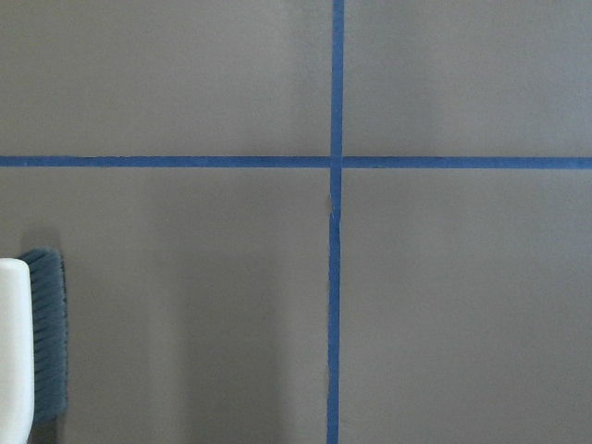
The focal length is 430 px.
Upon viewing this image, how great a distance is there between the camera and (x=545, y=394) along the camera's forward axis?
357mm

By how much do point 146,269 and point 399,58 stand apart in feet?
0.959

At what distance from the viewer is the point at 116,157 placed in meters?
0.391

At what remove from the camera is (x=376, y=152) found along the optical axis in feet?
1.226

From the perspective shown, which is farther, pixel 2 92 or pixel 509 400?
pixel 2 92

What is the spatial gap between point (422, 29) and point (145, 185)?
0.925ft

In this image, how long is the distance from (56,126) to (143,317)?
195 mm

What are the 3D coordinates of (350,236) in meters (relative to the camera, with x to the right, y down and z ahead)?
(0.046, 0.014, 0.373)

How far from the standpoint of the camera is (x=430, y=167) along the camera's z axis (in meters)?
0.370

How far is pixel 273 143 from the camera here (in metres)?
0.381

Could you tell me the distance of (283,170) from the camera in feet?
1.244

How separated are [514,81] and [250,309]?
0.302m

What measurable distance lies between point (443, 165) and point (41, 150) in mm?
366

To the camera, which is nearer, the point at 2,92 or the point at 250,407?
the point at 250,407

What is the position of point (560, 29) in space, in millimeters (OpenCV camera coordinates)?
(226, -165, 365)

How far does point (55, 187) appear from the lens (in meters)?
0.395

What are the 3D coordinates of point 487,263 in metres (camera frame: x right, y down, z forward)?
(0.162, 0.036, 0.364)

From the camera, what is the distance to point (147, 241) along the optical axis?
1.270ft

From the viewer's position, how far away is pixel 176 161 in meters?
0.386

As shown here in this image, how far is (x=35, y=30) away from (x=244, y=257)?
292 millimetres
